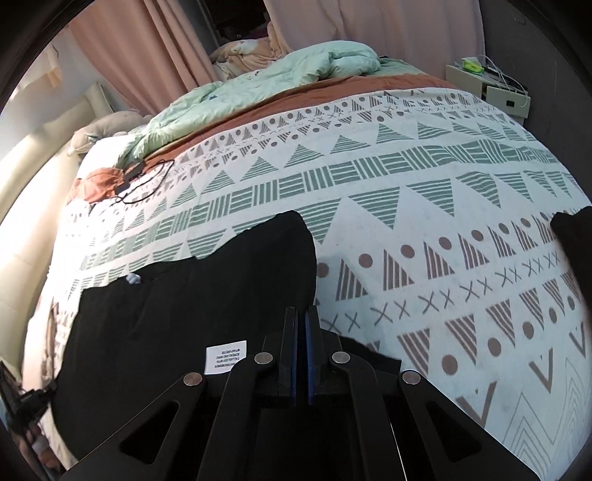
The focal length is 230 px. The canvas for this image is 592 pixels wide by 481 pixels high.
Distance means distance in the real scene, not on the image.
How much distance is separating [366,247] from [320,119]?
1.175 ft

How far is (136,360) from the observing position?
191mm

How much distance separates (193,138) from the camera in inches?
25.66

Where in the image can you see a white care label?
(226, 357)

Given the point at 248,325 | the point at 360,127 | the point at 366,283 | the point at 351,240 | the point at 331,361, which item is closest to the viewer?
the point at 331,361

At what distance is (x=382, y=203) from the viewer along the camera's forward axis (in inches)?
10.35

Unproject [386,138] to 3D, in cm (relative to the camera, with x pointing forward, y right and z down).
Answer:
(34.0, 15.1, -20.4)

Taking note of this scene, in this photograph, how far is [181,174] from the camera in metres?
0.479

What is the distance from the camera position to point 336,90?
54.9cm

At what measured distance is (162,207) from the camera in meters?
0.421

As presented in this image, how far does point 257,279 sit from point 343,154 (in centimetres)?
26.3

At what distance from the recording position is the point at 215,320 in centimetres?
19.1

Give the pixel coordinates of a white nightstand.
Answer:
[488, 85]

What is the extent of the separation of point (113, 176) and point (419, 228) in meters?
1.072

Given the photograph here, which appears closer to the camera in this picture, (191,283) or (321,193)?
(191,283)

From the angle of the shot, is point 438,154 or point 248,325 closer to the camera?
point 248,325

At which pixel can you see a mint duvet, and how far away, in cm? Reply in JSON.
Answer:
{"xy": [259, 85], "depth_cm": 72.7}

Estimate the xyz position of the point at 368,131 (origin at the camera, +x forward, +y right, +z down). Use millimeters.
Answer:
(364, 127, -229)

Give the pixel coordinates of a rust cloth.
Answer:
(104, 181)

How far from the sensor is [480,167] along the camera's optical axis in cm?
24.6

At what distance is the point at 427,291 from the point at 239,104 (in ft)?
2.692
